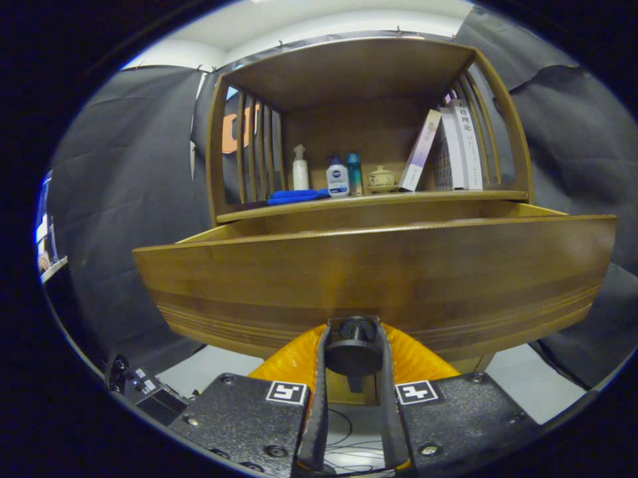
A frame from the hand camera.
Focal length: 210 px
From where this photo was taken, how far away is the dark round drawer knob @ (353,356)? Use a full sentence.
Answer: From where the picture was taken, the dark round drawer knob @ (353,356) is about 9.4 cm away.
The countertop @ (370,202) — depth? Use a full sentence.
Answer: Relative to the camera, the countertop @ (370,202) sits at a depth of 28.4 cm.
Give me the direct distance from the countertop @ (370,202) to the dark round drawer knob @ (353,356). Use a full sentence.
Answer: Between the countertop @ (370,202) and the dark round drawer knob @ (353,356), the distance is 23.5 cm.
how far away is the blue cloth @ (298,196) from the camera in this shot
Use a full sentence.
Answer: From the lens, the blue cloth @ (298,196) is about 51.9 cm away.
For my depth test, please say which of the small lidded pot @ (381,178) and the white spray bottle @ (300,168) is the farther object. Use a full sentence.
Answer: Depth comparison of the small lidded pot @ (381,178) and the white spray bottle @ (300,168): the farther is the white spray bottle.
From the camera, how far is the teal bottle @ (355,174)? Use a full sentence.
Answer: From the viewpoint of this photo, the teal bottle @ (355,174) is 58.4 cm away.
